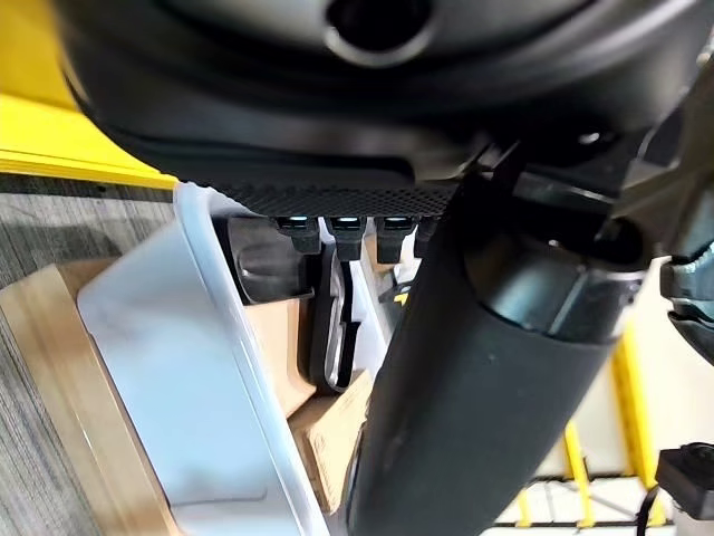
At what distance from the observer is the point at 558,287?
0.055m

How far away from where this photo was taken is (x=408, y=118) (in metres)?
0.053

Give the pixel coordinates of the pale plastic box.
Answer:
(169, 347)

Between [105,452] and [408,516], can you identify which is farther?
[105,452]

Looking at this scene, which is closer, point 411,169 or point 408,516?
point 411,169

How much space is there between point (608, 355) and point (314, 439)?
0.532m

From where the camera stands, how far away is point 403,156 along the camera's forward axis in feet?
0.199

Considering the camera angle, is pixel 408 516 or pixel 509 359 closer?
pixel 509 359

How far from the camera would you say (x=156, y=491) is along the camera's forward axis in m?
0.571

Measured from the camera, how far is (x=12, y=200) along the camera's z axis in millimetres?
594

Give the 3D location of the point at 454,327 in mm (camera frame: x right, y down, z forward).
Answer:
(15, 9, 64)

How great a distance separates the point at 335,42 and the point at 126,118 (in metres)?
0.037

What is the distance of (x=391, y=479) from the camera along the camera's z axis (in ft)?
0.272

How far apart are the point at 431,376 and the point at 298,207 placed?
0.069 metres

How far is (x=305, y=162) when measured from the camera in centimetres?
6.3

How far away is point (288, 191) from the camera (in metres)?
0.093

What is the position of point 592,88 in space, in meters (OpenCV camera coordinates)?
(0.031, -0.027, 0.047)

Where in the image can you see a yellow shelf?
(67,139)

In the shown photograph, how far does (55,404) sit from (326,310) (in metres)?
0.495
